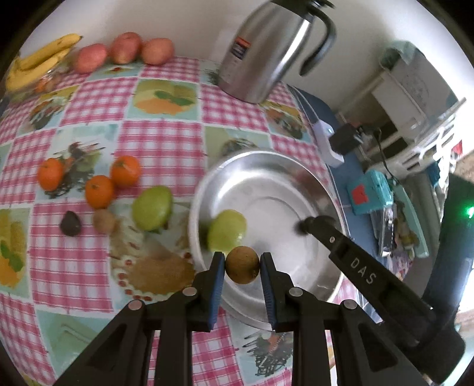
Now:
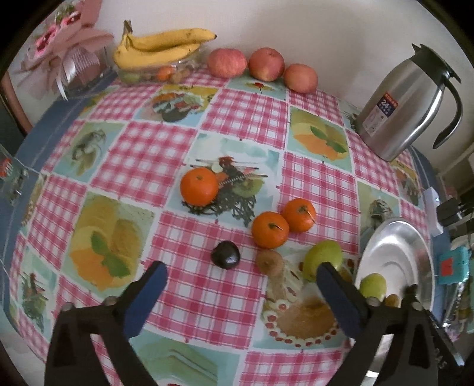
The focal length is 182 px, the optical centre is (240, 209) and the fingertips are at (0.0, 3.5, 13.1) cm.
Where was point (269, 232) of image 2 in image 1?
[93, 193]
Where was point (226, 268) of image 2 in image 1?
[71, 235]
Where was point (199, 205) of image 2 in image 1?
[52, 190]
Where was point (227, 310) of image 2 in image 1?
[85, 275]
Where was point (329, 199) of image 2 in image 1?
[167, 149]
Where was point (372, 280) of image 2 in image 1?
[222, 217]
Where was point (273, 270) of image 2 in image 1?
[103, 227]
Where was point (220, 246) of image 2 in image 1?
[64, 218]
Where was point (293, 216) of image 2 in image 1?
[116, 174]
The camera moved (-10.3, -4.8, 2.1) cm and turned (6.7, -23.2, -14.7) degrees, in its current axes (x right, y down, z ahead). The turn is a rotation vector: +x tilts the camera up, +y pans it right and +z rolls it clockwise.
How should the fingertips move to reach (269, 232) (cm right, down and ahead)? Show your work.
Same point in image 1: (93, 193)
Lens distortion: too large to triangulate
Depth by eye ≈ 16.6 cm
Right of the camera = (x − centre x) × depth ÷ focal length = (269 − 240) × 16.6 ÷ 182 = 2.6 cm
Down from the camera = (y − centre y) × depth ÷ focal length = (232 − 209) × 16.6 ÷ 182 = 2.1 cm
From the fingertips = (right, down, depth) − fingertips = (2.6, 2.1, 16.6) − (0.0, 3.5, 13.1) = (2.6, -1.4, 3.5) cm
Would the fingertips close on that exact spot? no
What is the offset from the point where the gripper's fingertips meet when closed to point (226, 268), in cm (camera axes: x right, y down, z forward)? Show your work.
Same point in image 1: (71, 235)
Lens distortion: too large to triangulate
Depth by eye ≈ 16.3 cm
Right of the camera ≈ -1.3 cm
Down from the camera ≈ 5.5 cm
From the fingertips = (right, down, depth) − fingertips = (-1.3, 5.5, 16.3) − (0.0, 3.5, 13.1) = (-1.3, 2.0, 3.2) cm
Would the fingertips close on that exact spot? no
